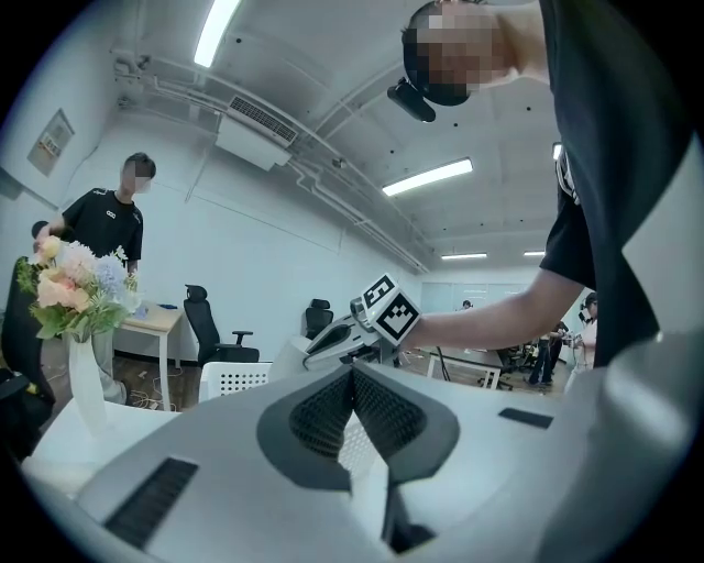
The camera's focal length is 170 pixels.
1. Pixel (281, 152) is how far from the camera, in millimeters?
1736 millimeters
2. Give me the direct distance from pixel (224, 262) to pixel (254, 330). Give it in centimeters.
107.8 centimeters
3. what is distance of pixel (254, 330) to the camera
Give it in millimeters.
2240 millimeters
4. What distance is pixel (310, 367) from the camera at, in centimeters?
23.2 centimeters
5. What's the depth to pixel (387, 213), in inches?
159.2 inches
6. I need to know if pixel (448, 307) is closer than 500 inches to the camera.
yep
